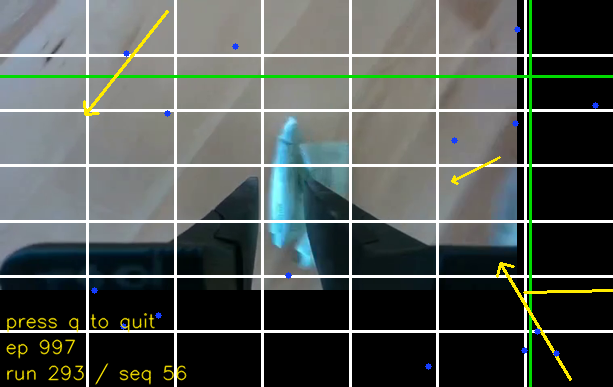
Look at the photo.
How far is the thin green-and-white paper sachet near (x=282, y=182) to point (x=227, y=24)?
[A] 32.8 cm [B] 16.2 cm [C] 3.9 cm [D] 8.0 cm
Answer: D
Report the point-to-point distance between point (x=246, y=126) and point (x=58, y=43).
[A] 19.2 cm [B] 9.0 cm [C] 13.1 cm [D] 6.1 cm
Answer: B
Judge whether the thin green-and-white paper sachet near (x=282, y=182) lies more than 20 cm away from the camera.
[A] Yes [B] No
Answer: B
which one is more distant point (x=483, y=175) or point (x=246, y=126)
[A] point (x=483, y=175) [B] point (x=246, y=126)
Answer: A
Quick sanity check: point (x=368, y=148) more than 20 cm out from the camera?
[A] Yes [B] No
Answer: B
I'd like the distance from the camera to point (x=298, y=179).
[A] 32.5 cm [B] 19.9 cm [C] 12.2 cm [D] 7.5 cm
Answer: C
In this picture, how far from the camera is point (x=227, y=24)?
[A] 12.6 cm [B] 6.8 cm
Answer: A
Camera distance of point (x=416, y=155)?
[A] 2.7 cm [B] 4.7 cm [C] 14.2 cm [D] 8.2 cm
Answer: C
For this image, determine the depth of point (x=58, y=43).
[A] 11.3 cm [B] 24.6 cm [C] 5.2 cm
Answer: A
